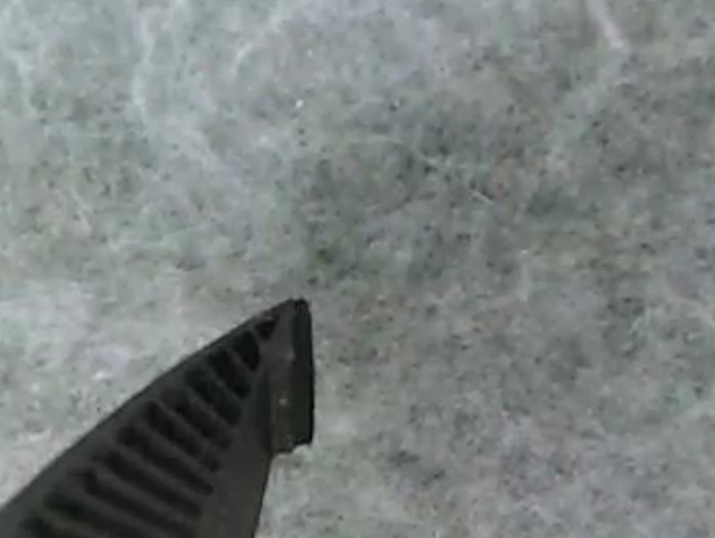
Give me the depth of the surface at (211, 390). Maybe 11.1 cm.
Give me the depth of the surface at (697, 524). Maybe 15.1 cm.
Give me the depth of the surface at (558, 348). Maybe 14.3 cm.
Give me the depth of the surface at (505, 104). Maybe 13.5 cm.
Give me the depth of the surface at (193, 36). Maybe 13.1 cm.
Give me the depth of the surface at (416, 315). Maybe 14.1 cm.
